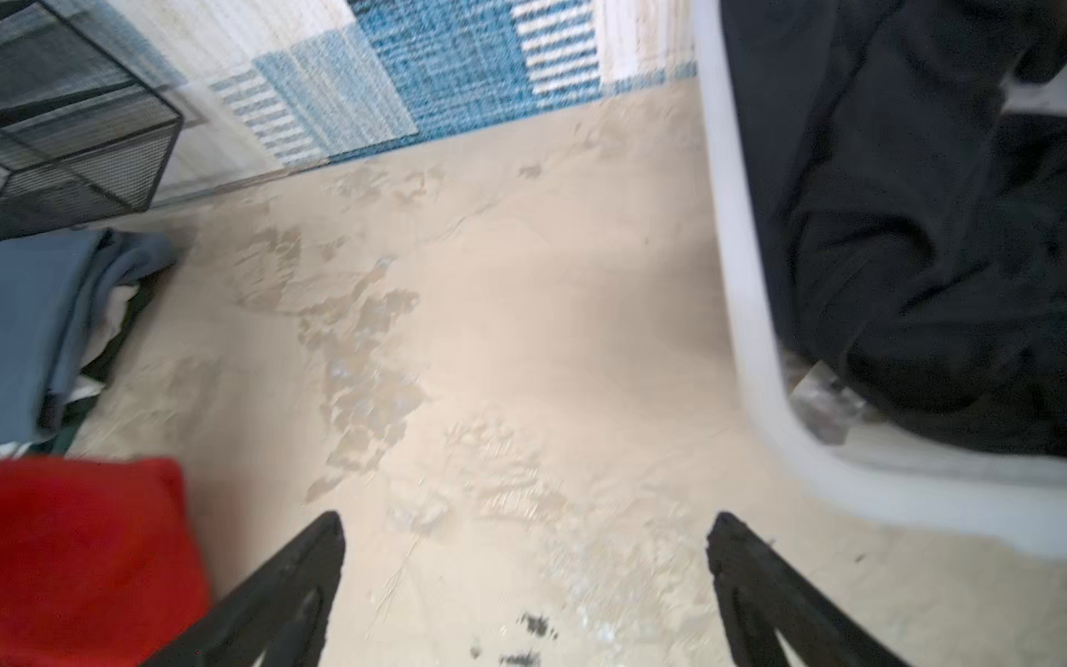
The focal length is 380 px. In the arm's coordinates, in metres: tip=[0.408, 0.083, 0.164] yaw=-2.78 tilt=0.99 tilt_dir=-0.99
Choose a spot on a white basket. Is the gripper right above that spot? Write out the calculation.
White basket: at (895, 478)
Spot straight below the gripper: (602, 541)
Error right in the picture ≈ 0.104 m
Error up in the picture ≈ 0.016 m
Picture right, in the arm's axes = (cos(yaw), sin(yaw)) = (cos(-2.78), sin(-2.78)) = (-0.935, -0.354)
Picture up, in the arm's axes = (-sin(yaw), cos(yaw)) = (0.354, -0.935)
Move = error right × picture right + error up × picture up = 0.104 × (-0.935, -0.354) + 0.016 × (0.354, -0.935) = (-0.092, -0.052) m
Goal = tip + move = (0.408, 0.083) + (-0.092, -0.052) = (0.316, 0.031) m
Distance to move = √((-0.092)² + (-0.052)²) = 0.106 m
Lined up (within 0.02 m)? 0.106 ≥ 0.02, so no
